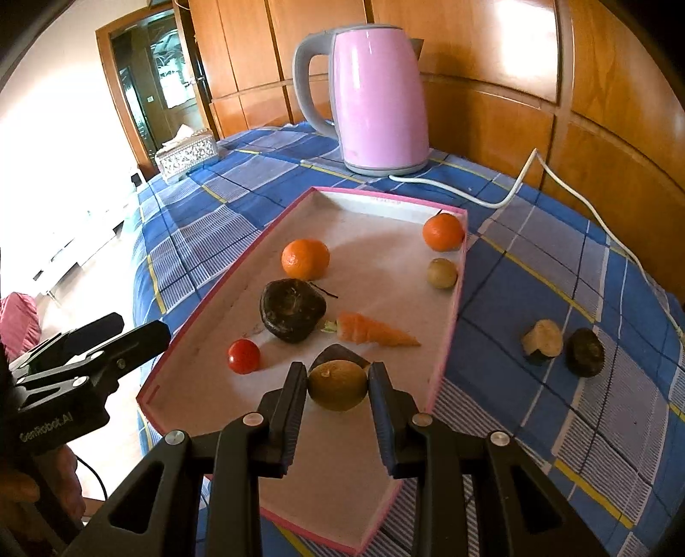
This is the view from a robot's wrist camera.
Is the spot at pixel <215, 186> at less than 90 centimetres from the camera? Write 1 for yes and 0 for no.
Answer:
1
